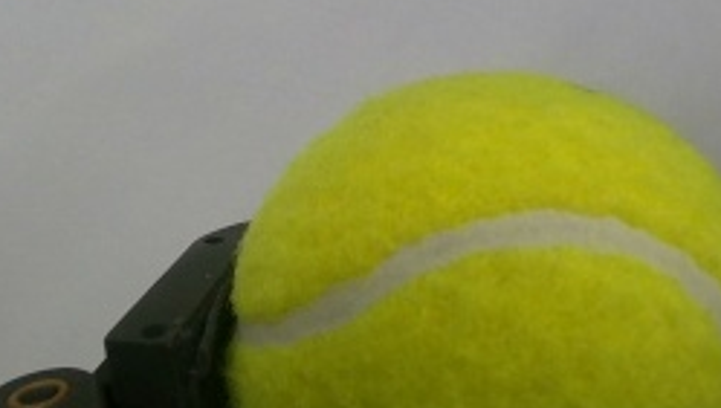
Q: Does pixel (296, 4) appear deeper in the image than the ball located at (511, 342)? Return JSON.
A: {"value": true}
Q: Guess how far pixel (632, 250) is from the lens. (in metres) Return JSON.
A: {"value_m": 0.058}
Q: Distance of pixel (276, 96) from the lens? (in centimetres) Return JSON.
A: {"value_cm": 24.9}
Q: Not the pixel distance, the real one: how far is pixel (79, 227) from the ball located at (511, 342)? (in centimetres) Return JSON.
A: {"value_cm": 18.6}
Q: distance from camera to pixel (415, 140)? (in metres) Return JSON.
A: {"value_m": 0.066}
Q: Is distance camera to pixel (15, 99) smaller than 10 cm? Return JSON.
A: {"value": false}
